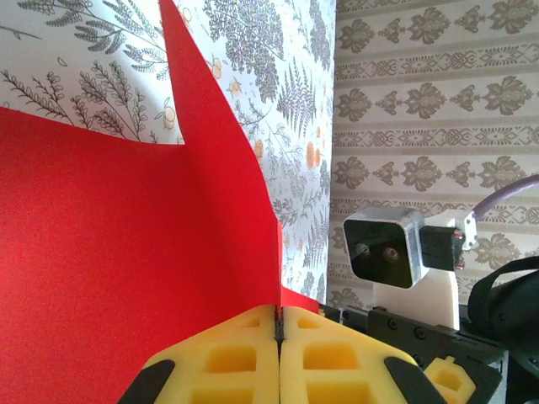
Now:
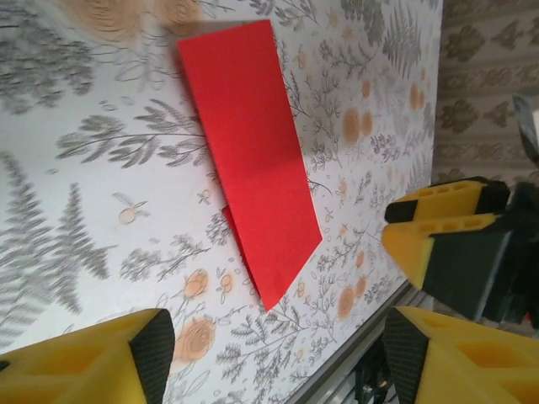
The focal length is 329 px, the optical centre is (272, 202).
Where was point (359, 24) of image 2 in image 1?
[249, 78]
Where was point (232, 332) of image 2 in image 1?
out of view
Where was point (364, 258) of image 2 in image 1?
hidden
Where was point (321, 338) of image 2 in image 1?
out of view
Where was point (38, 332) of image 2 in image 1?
out of view
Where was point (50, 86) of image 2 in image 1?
out of view
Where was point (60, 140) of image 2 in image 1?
out of view
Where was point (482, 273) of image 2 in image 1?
out of view
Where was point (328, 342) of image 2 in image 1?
out of view
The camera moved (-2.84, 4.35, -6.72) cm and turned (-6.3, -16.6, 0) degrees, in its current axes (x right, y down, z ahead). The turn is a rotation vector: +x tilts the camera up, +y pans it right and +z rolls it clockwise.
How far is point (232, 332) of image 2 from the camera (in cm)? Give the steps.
Match in image 1: out of view, so can't triangulate
Depth by eye: about 24.0 cm
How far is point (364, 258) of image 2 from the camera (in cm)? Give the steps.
Match in image 1: hidden, so can't triangulate
Depth by eye: about 41.6 cm
